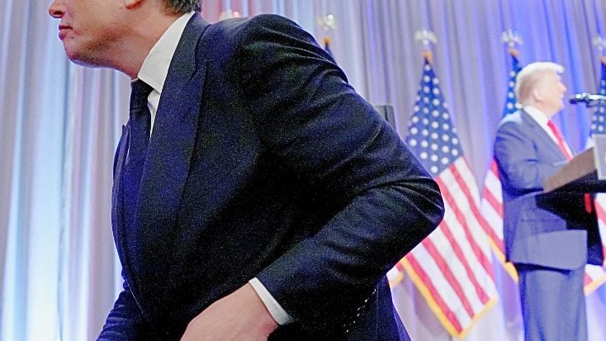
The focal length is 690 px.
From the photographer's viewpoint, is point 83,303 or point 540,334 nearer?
point 540,334

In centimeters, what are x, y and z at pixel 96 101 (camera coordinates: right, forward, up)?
(-127, 432, 42)

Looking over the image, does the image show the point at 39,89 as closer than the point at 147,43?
No

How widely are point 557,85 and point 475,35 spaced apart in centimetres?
169

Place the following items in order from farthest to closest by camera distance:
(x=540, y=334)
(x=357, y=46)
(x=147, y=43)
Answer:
(x=357, y=46)
(x=540, y=334)
(x=147, y=43)

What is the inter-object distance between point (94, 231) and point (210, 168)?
354cm

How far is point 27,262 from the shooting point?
4.03 metres

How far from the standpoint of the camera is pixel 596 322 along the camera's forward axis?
182 inches

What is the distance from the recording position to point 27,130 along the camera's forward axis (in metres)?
4.22

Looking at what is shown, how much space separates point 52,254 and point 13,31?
56.0 inches

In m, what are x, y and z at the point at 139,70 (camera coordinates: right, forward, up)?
(-0.23, 0.99, 0.14)

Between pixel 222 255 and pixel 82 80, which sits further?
pixel 82 80

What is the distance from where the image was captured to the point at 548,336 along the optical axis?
9.56ft

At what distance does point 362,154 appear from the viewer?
28.3 inches

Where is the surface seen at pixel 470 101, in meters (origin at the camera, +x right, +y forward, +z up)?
(1.20, 4.86, 0.50)

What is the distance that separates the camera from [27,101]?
428cm

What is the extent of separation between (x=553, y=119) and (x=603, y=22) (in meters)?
1.08

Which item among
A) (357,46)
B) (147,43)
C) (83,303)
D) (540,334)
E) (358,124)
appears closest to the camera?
(358,124)

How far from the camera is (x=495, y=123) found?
16.0 feet

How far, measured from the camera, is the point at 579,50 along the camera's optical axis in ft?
17.1

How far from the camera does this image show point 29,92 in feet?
14.1

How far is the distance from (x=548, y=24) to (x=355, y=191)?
197 inches

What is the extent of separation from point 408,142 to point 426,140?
15 cm
